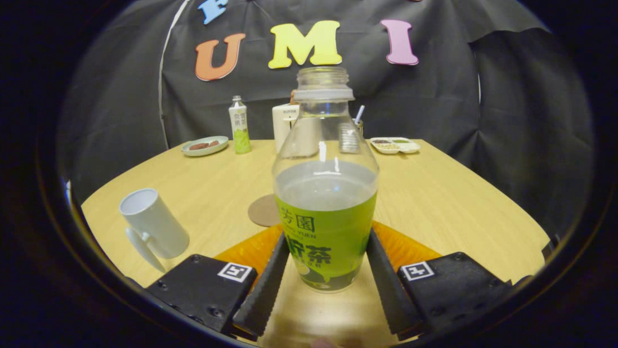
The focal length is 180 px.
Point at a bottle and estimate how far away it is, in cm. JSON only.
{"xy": [325, 168], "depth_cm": 8.8}
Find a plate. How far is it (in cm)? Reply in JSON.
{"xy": [208, 151], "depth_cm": 52.8}
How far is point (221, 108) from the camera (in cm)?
76.7
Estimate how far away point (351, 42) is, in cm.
64.5
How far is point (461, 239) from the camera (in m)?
0.157
